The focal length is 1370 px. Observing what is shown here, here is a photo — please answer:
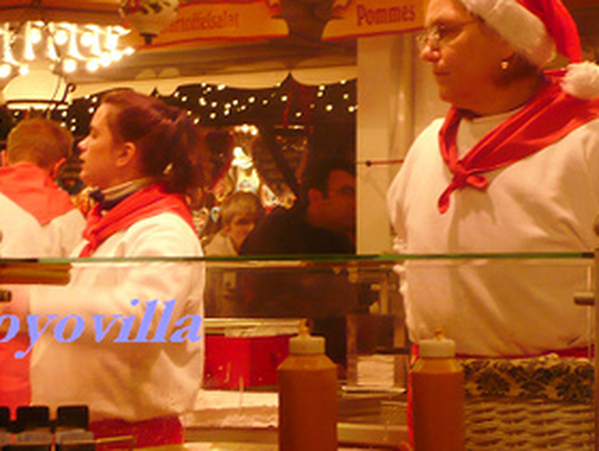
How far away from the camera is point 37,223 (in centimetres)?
389

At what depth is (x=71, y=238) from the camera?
155 inches

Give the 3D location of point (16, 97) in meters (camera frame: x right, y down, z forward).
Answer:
(-1.66, -0.75, 8.00)

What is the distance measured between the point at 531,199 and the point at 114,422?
2.99ft

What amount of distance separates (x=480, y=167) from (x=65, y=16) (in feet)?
18.8

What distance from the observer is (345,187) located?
23.8ft

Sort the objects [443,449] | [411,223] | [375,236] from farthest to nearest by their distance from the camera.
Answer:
[375,236] → [411,223] → [443,449]

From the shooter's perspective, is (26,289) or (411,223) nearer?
(26,289)

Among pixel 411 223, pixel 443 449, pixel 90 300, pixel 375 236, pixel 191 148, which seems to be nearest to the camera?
pixel 443 449

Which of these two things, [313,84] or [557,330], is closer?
[557,330]

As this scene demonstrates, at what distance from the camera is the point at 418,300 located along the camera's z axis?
200 cm

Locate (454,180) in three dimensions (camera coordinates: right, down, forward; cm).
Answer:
(31, -9, 269)

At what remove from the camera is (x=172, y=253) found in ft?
8.85

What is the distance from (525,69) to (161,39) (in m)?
4.27

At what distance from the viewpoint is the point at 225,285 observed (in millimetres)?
2101

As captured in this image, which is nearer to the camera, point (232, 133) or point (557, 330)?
point (557, 330)

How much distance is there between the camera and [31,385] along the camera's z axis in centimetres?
226

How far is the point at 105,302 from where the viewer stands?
2222 mm

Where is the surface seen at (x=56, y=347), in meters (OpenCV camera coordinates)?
(-0.39, 0.20, 2.24)

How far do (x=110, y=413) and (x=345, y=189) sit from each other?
16.7 feet

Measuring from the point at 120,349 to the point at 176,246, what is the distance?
50 centimetres

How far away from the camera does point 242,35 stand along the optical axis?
6.56m

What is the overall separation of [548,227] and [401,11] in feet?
11.6
